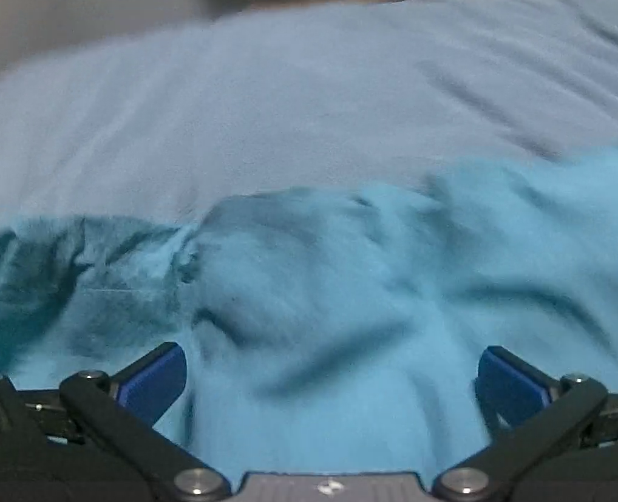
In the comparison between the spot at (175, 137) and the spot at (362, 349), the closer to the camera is the spot at (362, 349).
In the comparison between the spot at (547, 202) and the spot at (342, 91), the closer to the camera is the spot at (547, 202).
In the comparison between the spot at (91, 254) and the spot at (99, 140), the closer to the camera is the spot at (91, 254).
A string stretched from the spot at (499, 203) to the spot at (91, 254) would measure 179 millimetres.
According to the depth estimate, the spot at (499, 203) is 180 millimetres from the camera.
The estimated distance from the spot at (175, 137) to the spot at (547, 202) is 332 millimetres.
